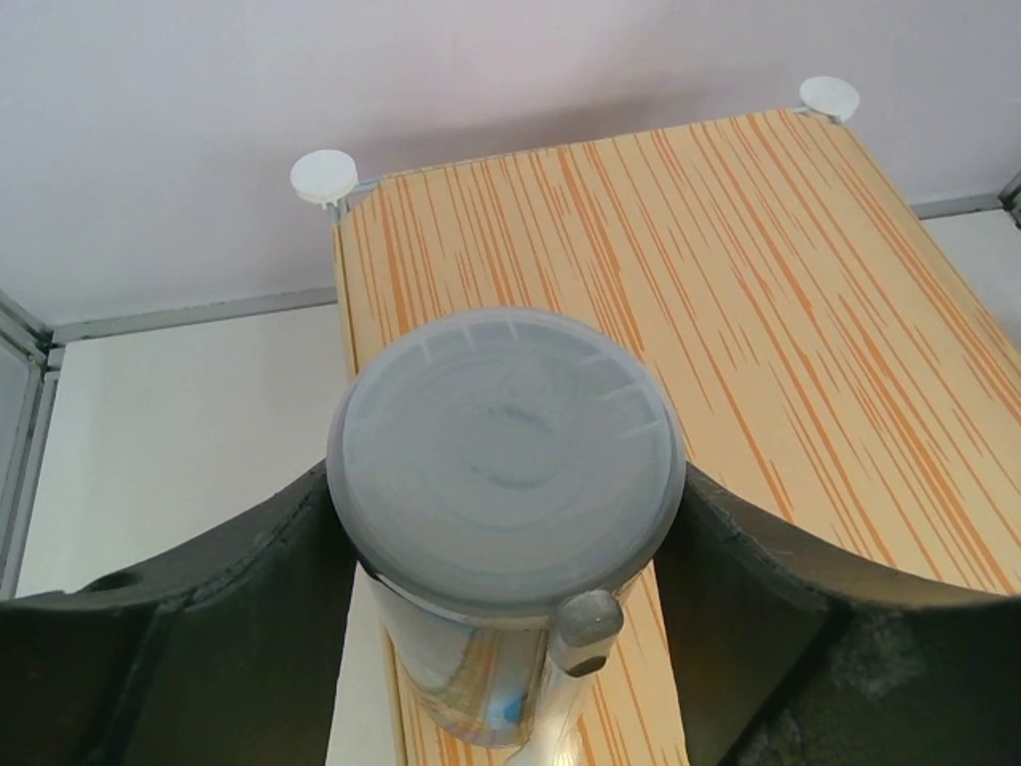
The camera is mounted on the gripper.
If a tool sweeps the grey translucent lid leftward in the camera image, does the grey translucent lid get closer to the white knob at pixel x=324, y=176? yes
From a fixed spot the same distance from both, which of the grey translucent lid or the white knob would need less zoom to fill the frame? the grey translucent lid
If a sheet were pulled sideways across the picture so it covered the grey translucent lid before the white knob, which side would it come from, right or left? right
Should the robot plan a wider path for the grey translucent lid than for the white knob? yes
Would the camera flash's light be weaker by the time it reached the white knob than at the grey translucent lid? yes
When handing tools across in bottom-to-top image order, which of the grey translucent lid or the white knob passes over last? the white knob
